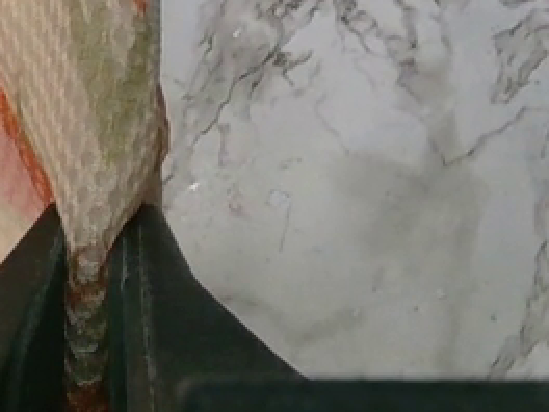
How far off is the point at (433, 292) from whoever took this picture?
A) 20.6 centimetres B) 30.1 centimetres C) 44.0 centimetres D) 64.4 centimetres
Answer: B)
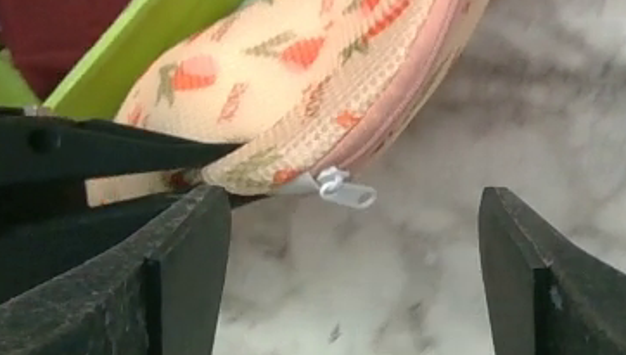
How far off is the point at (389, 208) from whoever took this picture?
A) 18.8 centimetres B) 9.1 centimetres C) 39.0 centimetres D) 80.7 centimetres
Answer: C)
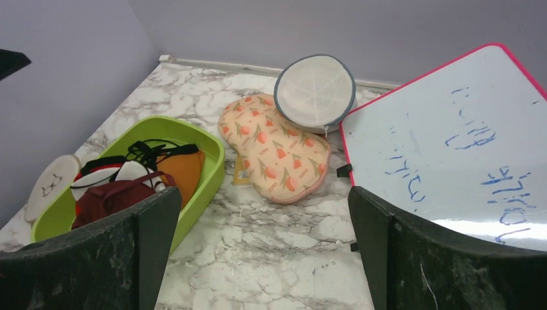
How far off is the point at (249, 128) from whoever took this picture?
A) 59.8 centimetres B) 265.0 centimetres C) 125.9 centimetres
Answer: A)
